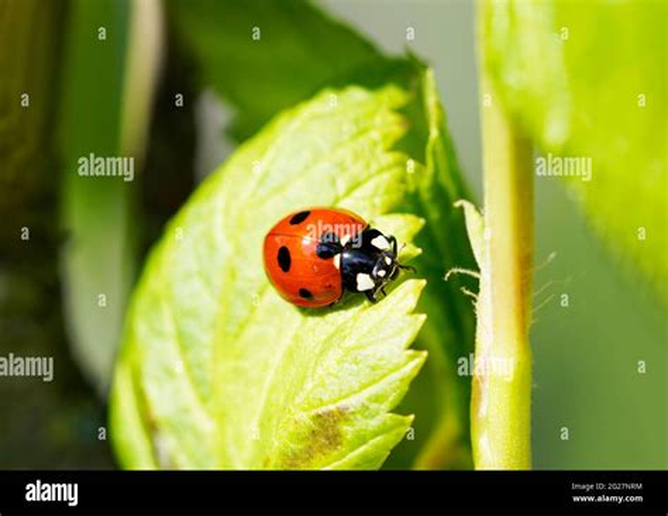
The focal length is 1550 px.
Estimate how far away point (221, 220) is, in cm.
9.4
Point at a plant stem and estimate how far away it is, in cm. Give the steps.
Pixel: (505, 299)
Opposite edges: (482, 65), (502, 468)
Span in pixels = sqrt((502 - 482)^2 + (468 - 65)^2) = 403 px
Real span ≈ 2.0 cm
Depth = focal length * real span / span in pixels = 1550 * 2.0 / 403 = 7.7 cm
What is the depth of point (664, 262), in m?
0.060
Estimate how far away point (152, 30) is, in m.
0.110
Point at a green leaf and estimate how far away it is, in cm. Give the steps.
Pixel: (255, 339)
Opposite edges: (207, 465), (362, 90)
Span in pixels = sqrt((362 - 207)^2 + (465 - 90)^2) = 406 px
Real span ≈ 2.4 cm
Depth = focal length * real span / span in pixels = 1550 * 2.4 / 406 = 9.2 cm
